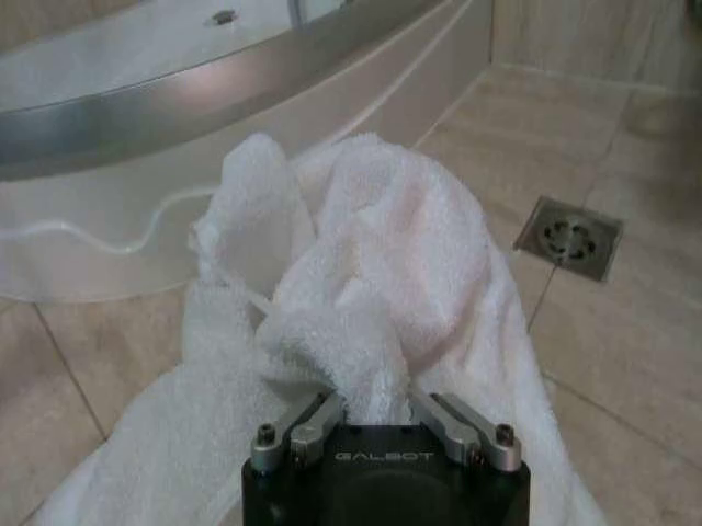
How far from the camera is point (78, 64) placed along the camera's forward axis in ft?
2.635

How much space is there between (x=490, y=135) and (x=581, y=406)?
37.6 cm

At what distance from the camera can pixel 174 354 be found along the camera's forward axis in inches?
16.25

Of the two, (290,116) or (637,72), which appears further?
(637,72)

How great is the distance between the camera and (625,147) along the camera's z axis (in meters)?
0.508

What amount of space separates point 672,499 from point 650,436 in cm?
3.7

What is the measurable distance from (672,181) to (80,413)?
0.744 metres

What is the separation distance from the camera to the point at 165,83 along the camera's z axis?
38.6 cm

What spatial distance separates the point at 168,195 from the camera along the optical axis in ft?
1.411

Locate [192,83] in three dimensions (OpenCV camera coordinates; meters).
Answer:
(-0.183, -0.158, 0.393)

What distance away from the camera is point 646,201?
44.1cm

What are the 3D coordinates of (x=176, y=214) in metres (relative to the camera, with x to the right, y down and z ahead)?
(-0.223, -0.054, 0.438)

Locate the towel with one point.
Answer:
[362, 275]

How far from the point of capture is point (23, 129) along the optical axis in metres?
0.388

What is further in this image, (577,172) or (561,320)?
(577,172)

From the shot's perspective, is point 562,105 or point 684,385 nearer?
point 684,385

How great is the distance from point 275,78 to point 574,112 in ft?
1.586

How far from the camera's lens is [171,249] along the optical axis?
45.4 cm
